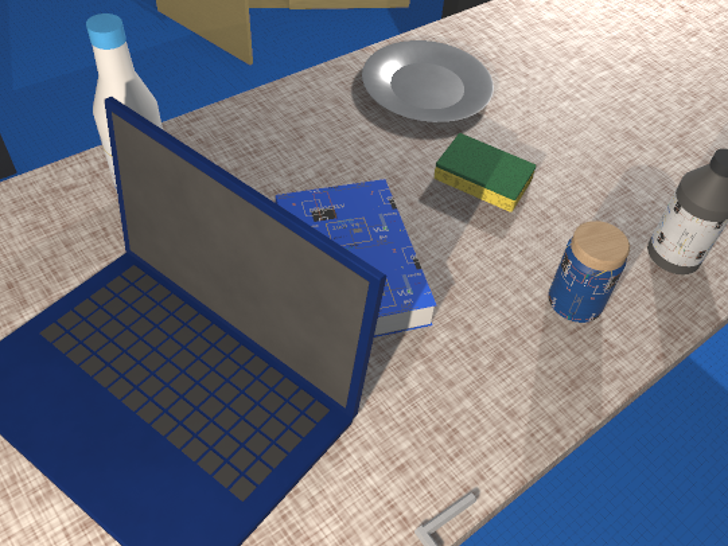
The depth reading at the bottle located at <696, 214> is 76 centimetres.
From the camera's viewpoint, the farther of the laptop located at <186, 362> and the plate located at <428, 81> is the plate.
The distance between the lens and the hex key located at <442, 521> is 63 centimetres.
